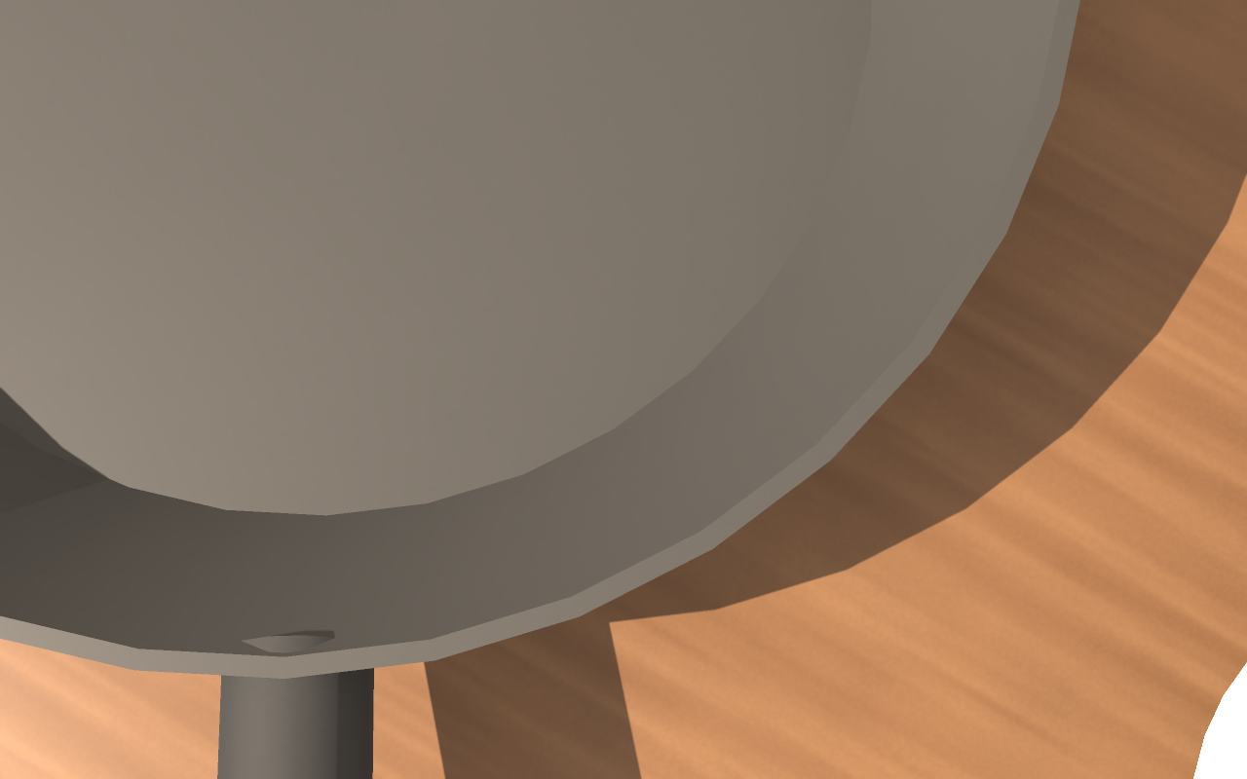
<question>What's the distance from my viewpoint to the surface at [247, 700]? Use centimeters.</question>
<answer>28.1</answer>
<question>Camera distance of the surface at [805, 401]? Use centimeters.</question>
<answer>29.6</answer>
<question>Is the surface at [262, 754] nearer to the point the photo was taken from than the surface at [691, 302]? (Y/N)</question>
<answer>Y</answer>
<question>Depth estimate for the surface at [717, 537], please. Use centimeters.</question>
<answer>28.3</answer>
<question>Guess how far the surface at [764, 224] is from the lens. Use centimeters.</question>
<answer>33.3</answer>
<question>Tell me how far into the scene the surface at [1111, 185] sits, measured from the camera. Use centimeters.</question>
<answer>33.8</answer>
